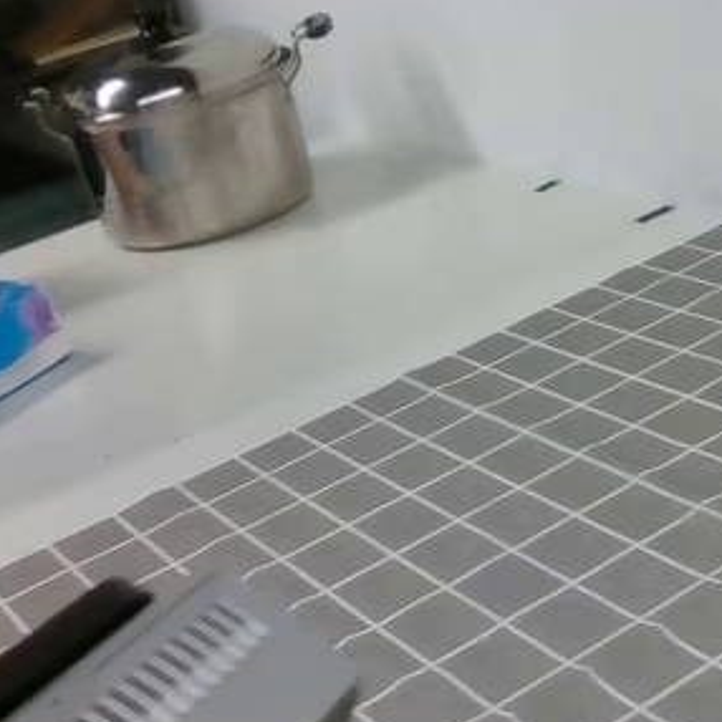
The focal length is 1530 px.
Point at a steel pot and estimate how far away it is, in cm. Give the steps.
Pixel: (190, 124)
Endpoints: (192, 35), (236, 229)
Span in pixels = √((236 − 192)² + (229 − 35)²) = 199 px
Physical span ≈ 18.3 cm
Depth = focal length × physical span ÷ span in pixels = 1530 × 18.3 ÷ 199 = 140.7 cm
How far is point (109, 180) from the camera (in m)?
1.334
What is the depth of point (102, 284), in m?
1.249
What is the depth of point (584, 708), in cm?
59.6
